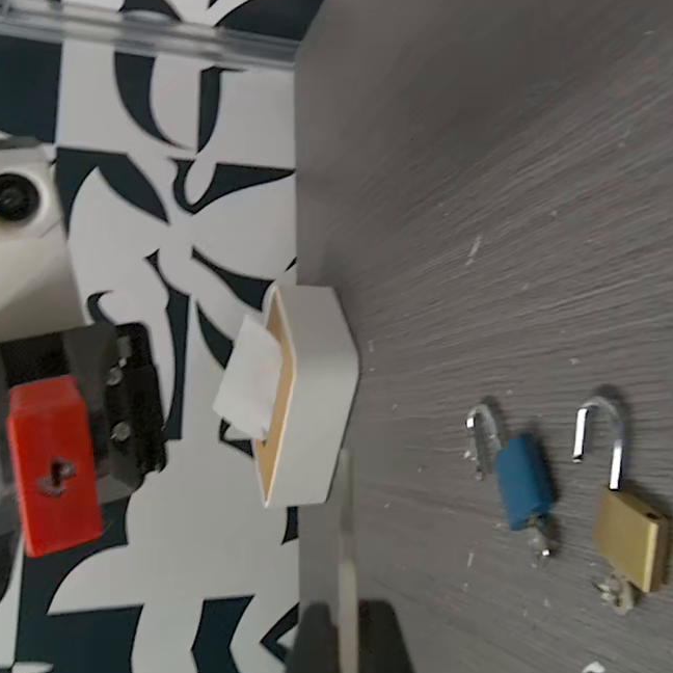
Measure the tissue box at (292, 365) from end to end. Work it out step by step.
Physical size ≈ 19.2 cm
Opposite edges: (260, 489), (313, 286)
Apparent size = √((313 - 260)² + (489 - 286)²) = 210 px
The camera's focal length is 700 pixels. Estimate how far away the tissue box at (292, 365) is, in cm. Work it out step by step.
Depth = focal length · physical size / apparent size = 700 · 19.2 / 210 = 64.0 cm
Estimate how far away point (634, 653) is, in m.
0.290
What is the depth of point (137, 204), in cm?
87.4
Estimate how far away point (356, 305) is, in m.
0.638
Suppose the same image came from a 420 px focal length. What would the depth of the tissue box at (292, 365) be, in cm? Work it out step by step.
Depth = focal length · physical size / apparent size = 420 · 19.2 / 210 = 38.4 cm
